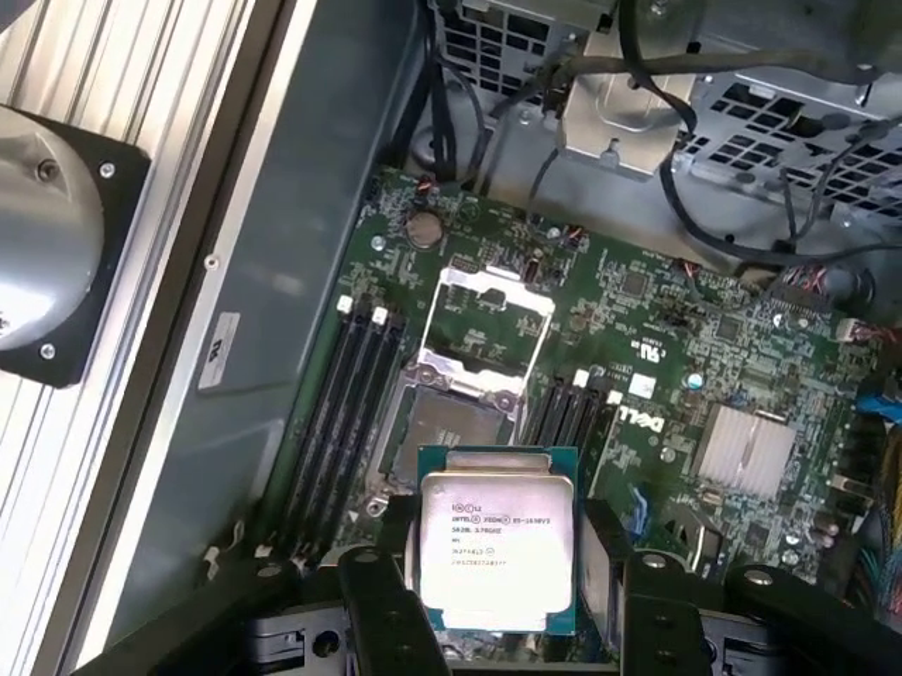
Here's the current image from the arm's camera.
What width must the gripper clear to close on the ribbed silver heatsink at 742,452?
That'd be about 4.6 centimeters.
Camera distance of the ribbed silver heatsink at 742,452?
The ribbed silver heatsink at 742,452 sits about 30.2 centimeters away.
